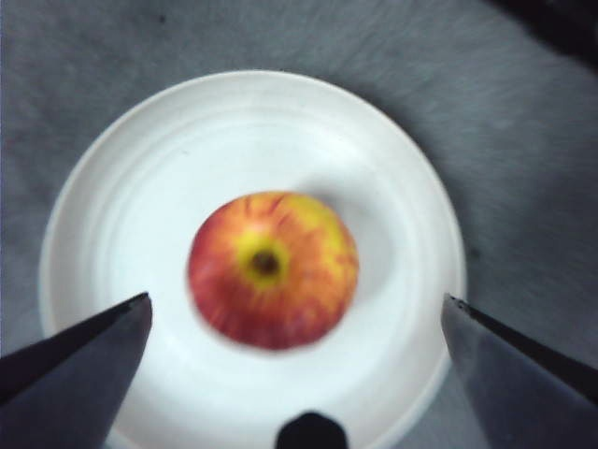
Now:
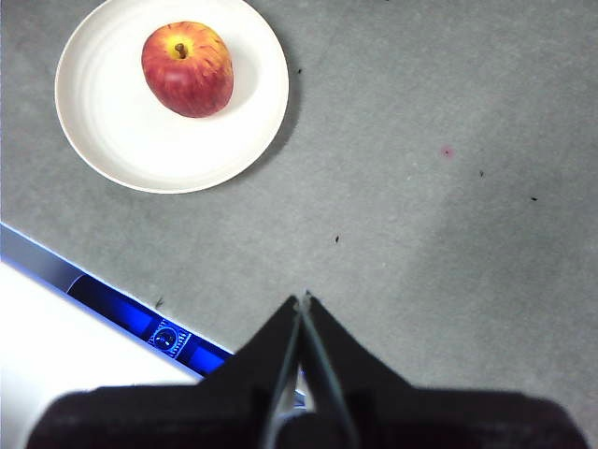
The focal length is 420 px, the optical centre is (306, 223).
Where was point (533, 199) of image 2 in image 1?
out of view
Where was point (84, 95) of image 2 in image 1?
[95, 258]
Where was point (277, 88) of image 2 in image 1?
[433, 297]
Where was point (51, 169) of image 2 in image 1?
hidden
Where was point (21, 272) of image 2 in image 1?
out of view
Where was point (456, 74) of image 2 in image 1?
out of view
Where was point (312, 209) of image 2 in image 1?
out of view
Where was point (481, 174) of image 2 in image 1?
out of view
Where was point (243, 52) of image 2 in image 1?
[374, 206]
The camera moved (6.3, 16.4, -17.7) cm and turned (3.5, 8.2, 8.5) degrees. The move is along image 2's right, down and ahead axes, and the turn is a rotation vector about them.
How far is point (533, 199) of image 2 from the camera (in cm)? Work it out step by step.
Match in image 1: out of view, so can't triangulate
Depth ≈ 39.0 cm
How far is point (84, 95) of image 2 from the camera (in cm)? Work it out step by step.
Match in image 1: (95, 258)
Lens distortion: small
With the camera's turn undone = (95, 258) rotated by (-3.5, -8.2, -8.5) degrees = (21, 327)
Disparity in y = 327 - 95 = 232 px
Pixels from centre = 327 - 223 = 104 px
Depth = (focal length · move down - pixels from centre · move ahead) / disparity = (420 · 16.4 - 104 · (-17.7)) / 232 = (6888 - (-1840.8)) / 232 = 8728.8 / 232 = 37.6 cm
